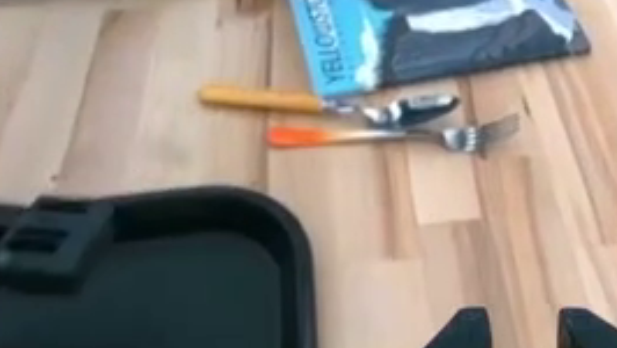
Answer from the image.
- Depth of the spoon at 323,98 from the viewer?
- 561 mm
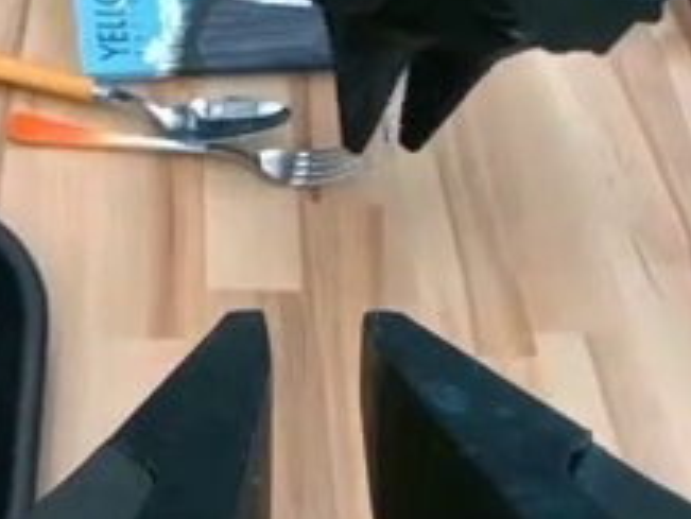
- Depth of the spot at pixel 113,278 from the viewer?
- 437 mm
